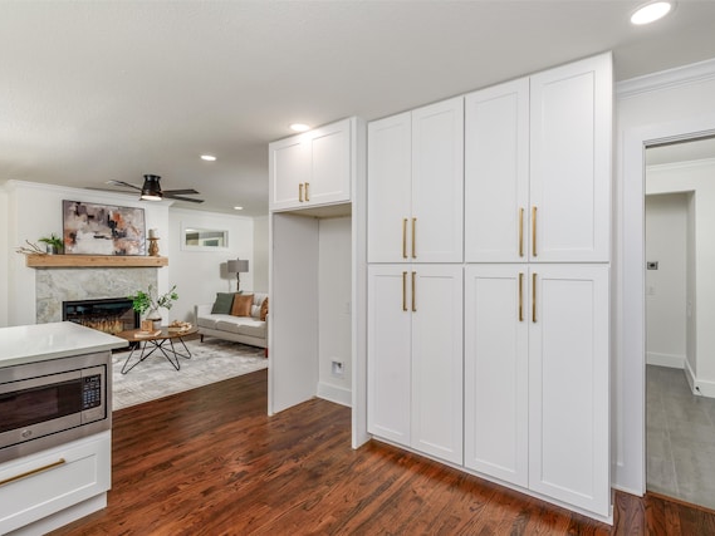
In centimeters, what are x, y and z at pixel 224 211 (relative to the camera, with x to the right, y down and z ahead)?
(-280, -120, 797)

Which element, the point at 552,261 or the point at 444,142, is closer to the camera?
the point at 552,261

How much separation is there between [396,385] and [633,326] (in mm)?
1557

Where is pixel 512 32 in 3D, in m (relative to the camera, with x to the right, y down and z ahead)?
(0.74, -1.12, 1.75)

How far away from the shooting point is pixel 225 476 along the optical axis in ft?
8.08

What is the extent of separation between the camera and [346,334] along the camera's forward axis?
12.2 feet

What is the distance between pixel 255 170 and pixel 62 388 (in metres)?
3.11

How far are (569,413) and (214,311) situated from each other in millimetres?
6388

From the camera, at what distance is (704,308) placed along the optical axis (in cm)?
378

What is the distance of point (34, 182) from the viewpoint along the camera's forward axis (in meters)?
5.25

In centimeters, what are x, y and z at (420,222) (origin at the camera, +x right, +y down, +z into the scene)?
(44, -32, 260)

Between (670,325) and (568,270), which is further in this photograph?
(670,325)

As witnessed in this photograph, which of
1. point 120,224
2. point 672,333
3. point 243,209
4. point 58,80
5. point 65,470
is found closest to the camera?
point 65,470

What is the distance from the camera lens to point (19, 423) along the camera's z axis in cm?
184

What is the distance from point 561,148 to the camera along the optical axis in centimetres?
204

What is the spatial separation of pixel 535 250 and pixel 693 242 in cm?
328

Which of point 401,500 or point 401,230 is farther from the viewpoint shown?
point 401,230

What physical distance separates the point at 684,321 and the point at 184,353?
693 centimetres

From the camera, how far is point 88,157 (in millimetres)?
3980

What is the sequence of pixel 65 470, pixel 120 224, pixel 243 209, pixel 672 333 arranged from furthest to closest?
pixel 243 209, pixel 120 224, pixel 672 333, pixel 65 470

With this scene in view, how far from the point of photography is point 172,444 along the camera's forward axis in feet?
9.59

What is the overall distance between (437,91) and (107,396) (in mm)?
2669

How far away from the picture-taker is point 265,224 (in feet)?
28.2
